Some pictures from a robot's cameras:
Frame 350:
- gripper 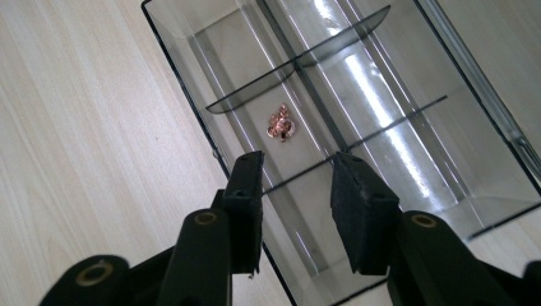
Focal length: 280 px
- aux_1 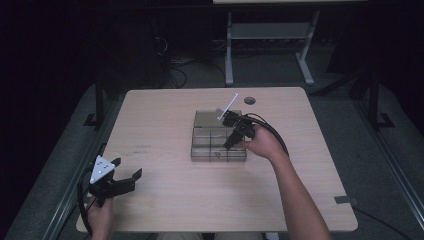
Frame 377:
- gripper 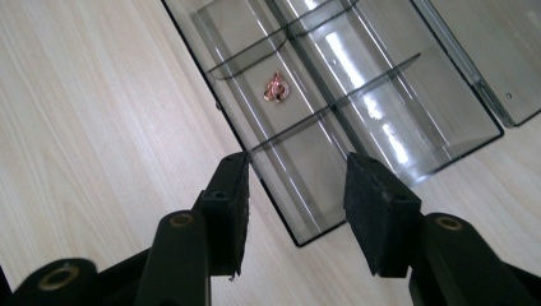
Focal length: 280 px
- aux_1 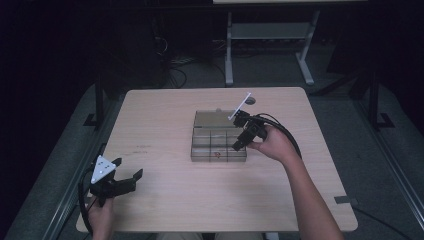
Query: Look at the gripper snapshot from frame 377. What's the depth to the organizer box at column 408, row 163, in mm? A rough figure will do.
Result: 188 millimeters
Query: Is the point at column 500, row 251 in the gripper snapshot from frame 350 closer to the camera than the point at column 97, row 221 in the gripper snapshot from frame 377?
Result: yes
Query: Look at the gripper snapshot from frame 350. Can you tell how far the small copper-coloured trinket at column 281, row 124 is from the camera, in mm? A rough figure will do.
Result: 180 millimeters
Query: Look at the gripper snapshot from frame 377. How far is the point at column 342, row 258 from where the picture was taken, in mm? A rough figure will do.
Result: 189 millimeters
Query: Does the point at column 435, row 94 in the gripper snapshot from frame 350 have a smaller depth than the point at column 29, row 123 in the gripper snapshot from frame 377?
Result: yes
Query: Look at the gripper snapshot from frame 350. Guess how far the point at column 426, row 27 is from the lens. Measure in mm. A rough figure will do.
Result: 173 millimeters
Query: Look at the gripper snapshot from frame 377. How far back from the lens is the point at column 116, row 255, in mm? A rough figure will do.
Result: 204 millimeters
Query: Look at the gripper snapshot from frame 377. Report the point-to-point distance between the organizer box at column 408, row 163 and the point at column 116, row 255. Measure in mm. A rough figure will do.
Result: 220 millimeters
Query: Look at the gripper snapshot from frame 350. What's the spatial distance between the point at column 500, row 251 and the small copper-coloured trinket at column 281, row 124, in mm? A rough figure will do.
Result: 152 millimeters
